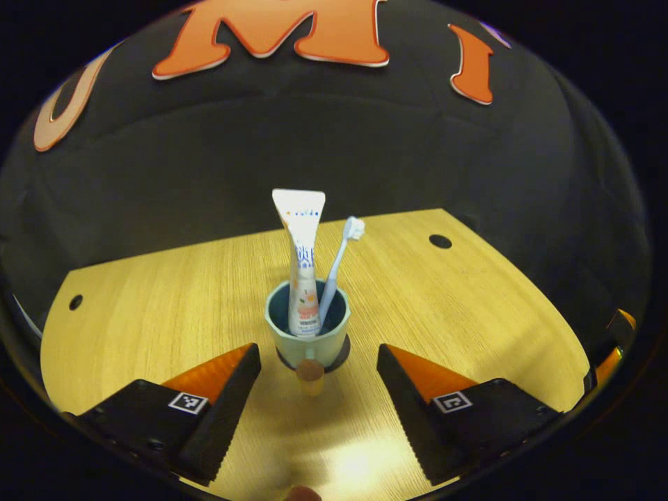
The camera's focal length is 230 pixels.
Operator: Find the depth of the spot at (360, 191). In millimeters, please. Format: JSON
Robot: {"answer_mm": 422}
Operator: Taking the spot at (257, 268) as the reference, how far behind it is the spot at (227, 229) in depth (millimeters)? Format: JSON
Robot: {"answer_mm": 64}
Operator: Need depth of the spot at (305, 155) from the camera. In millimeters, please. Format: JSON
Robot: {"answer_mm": 332}
